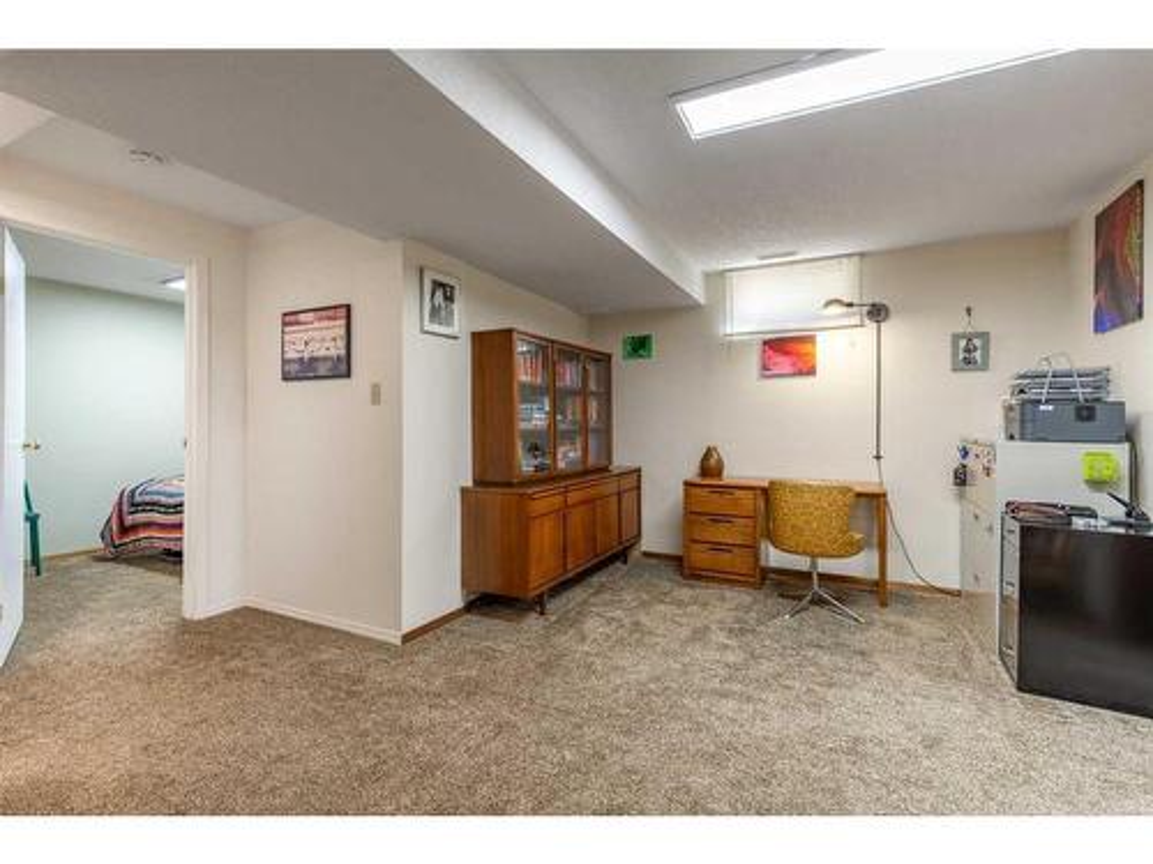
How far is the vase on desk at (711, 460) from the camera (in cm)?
409.4
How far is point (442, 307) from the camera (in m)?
2.996
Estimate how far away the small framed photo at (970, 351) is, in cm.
347.5
